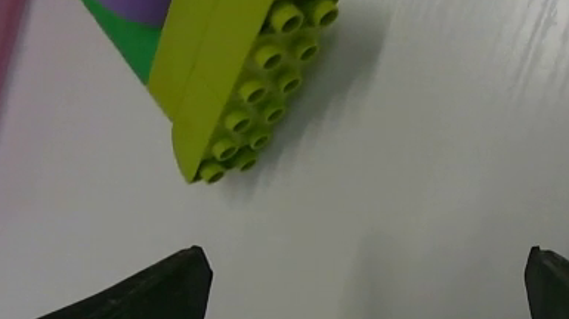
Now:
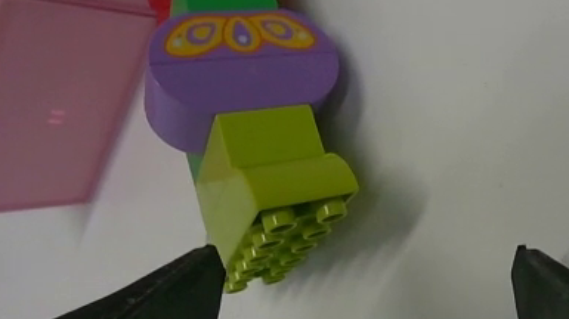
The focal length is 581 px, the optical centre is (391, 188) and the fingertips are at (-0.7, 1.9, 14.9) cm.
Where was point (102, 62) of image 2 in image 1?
out of view
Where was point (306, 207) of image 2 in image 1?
[306, 5]
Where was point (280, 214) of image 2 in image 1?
[288, 8]
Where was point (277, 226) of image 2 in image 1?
[288, 20]
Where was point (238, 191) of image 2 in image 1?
[235, 6]
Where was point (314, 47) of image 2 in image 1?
out of view
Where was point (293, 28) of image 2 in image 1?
out of view
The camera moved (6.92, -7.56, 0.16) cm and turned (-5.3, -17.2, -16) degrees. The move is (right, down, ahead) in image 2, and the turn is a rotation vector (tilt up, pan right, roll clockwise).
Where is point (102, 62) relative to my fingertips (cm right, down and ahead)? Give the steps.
Same point in image 1: out of view, so can't triangulate
Depth: about 30.2 cm
Right of the camera: about -15.2 cm
Down from the camera: about -6.6 cm
From the fingertips = (right, down, depth) - fingertips = (-15.2, -6.6, 30.2) - (-0.7, 1.9, 14.9) = (-14.5, -8.5, 15.3) cm
Between the fingers? no
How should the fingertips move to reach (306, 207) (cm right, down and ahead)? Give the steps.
Same point in image 1: (306, 5)
Lens distortion: small
With the camera's turn undone = (306, 5) rotated by (5.3, 17.2, 16) degrees = (544, -51)
Shift in y = -51 - 207 = -258 px
Pixels from centre = -51 - 188 = -239 px
Depth = (focal length * move down - pixels from centre * move ahead) / shift = (581 * (-7.56) - (-239) * 0.16) / (-258) = (-4392.36 - (-38.24)) / (-258) = -4354.12 / (-258) = 16.9 cm
Right of the camera = (x - centre x) * depth / focal length = (306 - 391) * 16.9 / 581 = -2.5 cm
Down from the camera = (y - centre y) * depth / focal length = (207 - 188) * 16.9 / 581 = 0.6 cm
From the fingertips = (right, down, depth) - fingertips = (-2.5, 0.6, 16.9) - (-0.7, 1.9, 14.9) = (-1.8, -1.3, 2.0) cm
Between the fingers? no
